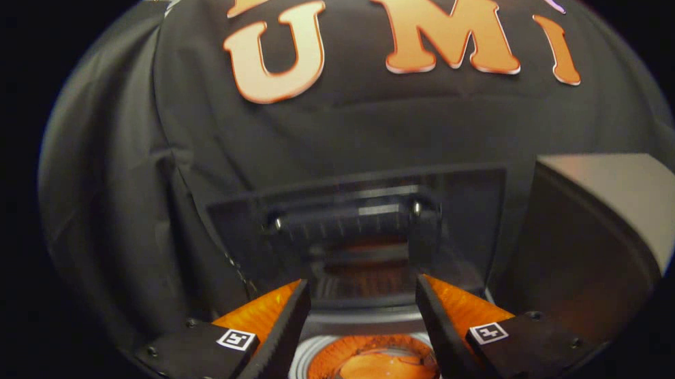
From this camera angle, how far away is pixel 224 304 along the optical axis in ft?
2.38

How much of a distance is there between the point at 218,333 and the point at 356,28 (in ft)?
2.09

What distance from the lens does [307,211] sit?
0.26 metres

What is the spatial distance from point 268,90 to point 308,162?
26.7 cm

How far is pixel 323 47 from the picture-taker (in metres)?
0.46

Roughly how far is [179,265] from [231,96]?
2.097 feet

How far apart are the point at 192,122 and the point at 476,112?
832mm

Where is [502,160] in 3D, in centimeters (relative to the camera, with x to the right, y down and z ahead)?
(45.1, -9.5, 49.0)

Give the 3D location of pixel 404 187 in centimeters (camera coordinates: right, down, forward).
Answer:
(7.4, -0.3, 23.6)

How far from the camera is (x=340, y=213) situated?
0.837 ft

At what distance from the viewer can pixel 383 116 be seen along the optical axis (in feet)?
1.70

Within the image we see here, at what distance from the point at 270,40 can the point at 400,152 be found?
0.52 m

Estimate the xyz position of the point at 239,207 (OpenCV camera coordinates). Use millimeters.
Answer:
(-131, 27, 278)

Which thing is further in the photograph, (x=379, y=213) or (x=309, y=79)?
(x=309, y=79)

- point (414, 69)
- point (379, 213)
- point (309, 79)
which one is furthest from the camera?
point (309, 79)

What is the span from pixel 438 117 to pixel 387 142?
0.15m

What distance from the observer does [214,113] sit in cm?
60.8

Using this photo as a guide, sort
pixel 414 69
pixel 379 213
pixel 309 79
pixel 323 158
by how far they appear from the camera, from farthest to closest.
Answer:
pixel 323 158 → pixel 309 79 → pixel 414 69 → pixel 379 213

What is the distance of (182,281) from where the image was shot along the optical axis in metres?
0.56

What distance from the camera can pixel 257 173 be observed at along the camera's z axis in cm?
68.4

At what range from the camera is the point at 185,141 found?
1.907ft

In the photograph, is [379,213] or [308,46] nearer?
[379,213]
